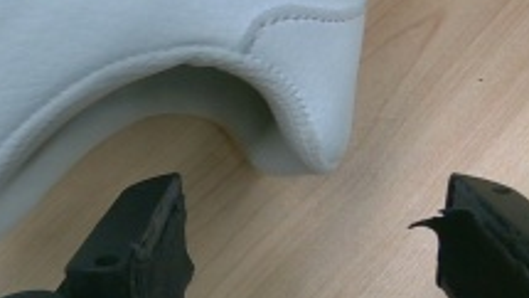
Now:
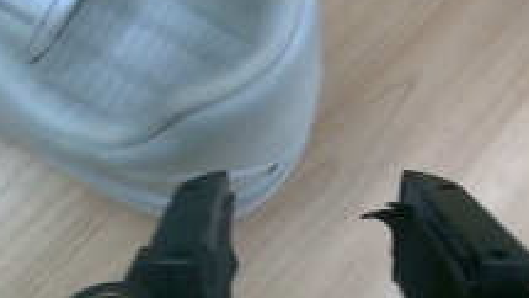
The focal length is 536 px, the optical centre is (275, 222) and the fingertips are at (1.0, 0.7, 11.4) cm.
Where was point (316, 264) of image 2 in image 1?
[314, 242]
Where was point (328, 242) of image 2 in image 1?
[330, 215]
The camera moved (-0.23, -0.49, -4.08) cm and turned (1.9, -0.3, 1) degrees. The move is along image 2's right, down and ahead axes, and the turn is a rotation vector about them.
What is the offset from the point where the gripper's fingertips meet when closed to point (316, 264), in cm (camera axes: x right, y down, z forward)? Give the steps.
Same point in image 1: (314, 242)
Lens distortion: small
Corrected for the turn = (314, 242) rotated by (-1.9, 0.3, -1) degrees = (317, 259)
Shift in y = 259 − 264 = -5 px, too small to triangulate
Depth ≈ 20.9 cm
Right of the camera = (x − centre x) × depth ÷ focal length = (316 − 275) × 20.9 ÷ 536 = 1.6 cm
Down from the camera = (y − centre y) × depth ÷ focal length = (264 − 222) × 20.9 ÷ 536 = 1.6 cm
Offset = (right, down, depth) − fingertips = (1.6, 1.6, 20.9) − (1.0, 0.7, 11.4) = (0.6, 0.9, 9.5) cm
Between the fingers? no
